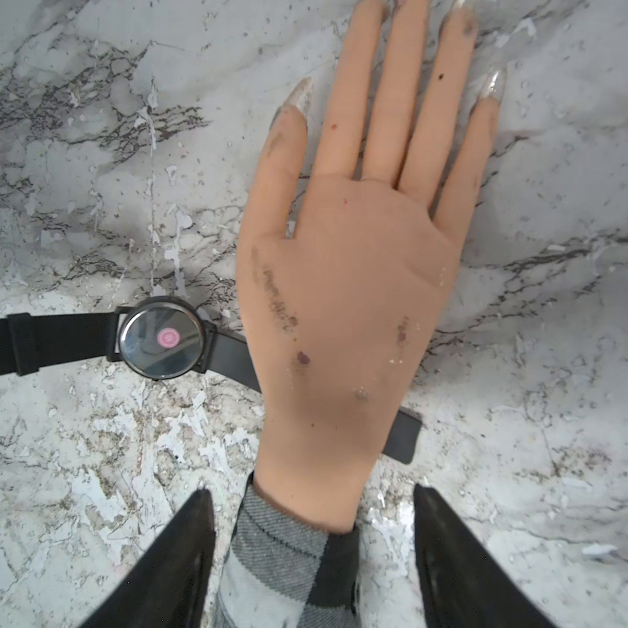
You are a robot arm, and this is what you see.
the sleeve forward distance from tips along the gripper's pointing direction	0.011 metres
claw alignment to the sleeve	left 0.006 metres, down 0.045 metres
